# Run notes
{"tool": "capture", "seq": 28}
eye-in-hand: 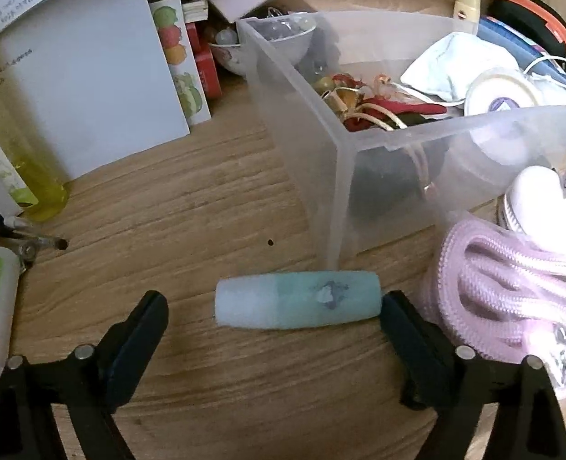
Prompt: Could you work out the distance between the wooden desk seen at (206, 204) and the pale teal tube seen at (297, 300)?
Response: 8.5 centimeters

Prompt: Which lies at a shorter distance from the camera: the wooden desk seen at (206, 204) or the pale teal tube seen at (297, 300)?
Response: the pale teal tube

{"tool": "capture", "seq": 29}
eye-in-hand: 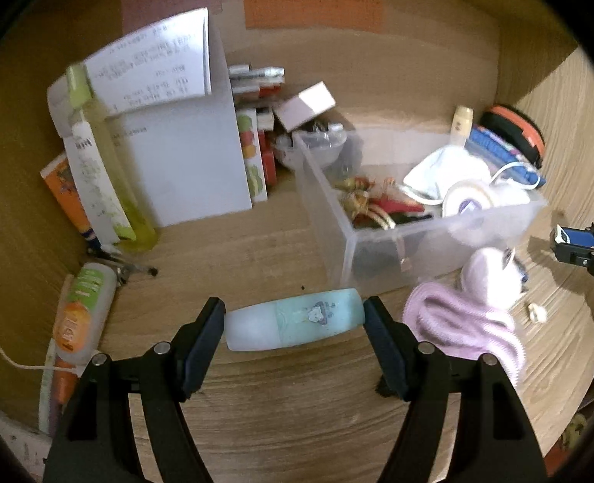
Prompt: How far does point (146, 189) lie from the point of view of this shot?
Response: 22.2 centimeters

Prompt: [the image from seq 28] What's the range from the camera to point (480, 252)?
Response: 11.0 centimeters

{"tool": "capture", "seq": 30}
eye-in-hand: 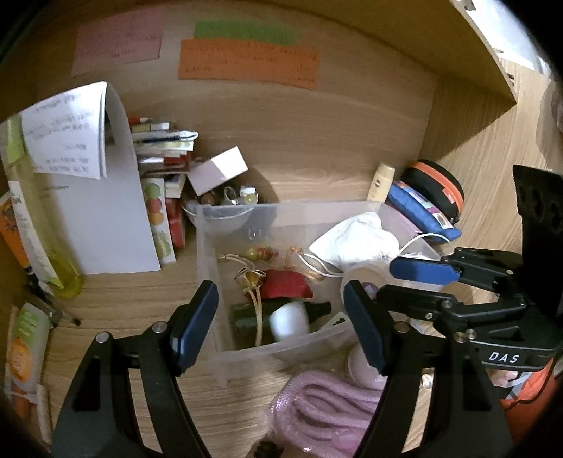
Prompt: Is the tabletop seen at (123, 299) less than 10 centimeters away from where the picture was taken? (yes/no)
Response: no

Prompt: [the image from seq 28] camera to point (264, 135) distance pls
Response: 19.4 centimeters

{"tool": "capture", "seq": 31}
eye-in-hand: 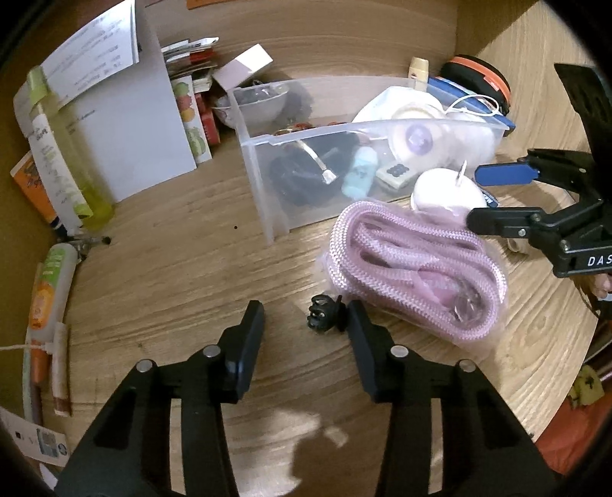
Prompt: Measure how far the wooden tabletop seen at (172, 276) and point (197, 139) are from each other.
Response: 16.7 centimeters

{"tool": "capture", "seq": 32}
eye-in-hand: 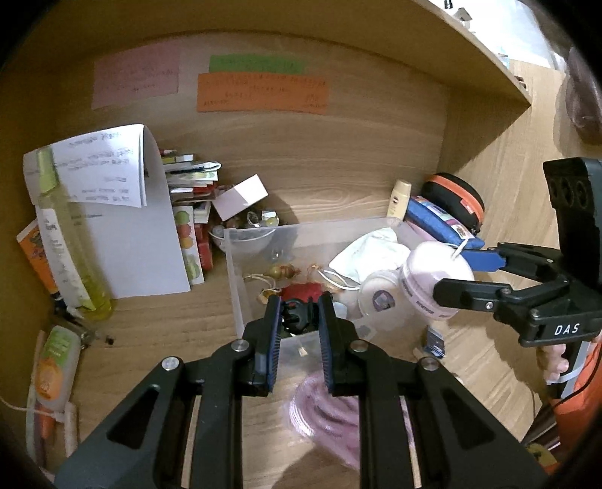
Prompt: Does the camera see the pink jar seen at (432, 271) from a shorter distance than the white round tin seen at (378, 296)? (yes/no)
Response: yes

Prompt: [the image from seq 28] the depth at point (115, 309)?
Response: 12.7 centimeters

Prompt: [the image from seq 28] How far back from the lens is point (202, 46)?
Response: 17.9 centimeters

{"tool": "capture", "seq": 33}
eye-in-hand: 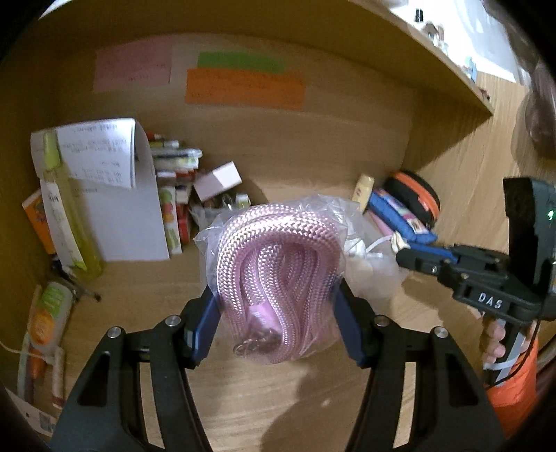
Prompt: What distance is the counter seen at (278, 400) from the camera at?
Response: 16.0 centimeters

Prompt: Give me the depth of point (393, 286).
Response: 25.3 centimeters

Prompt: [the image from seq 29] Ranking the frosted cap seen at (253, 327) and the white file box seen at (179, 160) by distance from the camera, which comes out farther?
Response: the white file box

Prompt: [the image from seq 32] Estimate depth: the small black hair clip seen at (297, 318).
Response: 11.9 centimeters

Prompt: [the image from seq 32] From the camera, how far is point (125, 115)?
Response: 22.6 centimeters

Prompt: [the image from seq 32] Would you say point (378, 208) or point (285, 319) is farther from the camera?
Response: point (378, 208)

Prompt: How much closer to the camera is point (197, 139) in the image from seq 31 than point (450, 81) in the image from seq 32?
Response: 9.9 centimeters

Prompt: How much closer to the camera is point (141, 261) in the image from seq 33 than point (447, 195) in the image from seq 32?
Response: 11.9 centimeters

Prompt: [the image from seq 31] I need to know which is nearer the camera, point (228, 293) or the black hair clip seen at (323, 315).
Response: the black hair clip seen at (323, 315)

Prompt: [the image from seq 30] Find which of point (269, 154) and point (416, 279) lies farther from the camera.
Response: point (269, 154)

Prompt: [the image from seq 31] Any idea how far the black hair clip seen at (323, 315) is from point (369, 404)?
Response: 5.3 centimeters

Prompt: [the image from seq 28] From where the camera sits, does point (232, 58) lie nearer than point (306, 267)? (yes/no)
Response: no

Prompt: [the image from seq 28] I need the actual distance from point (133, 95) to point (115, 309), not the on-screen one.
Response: 14.7 centimeters

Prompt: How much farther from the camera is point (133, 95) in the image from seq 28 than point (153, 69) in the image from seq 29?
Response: 4.6 centimeters

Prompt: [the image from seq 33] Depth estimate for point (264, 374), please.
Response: 18.3 centimeters

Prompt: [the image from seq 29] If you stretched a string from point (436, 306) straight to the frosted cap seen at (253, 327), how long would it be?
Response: 13.2 centimeters

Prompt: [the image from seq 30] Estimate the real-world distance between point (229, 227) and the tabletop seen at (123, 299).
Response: 15.5 centimeters

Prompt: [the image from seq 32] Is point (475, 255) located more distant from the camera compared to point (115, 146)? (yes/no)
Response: yes

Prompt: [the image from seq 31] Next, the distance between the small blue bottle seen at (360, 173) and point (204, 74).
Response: 21.2 centimeters

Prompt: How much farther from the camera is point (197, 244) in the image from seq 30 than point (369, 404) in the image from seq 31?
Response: 7.7 centimeters

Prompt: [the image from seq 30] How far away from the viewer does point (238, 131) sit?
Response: 29.6 centimeters

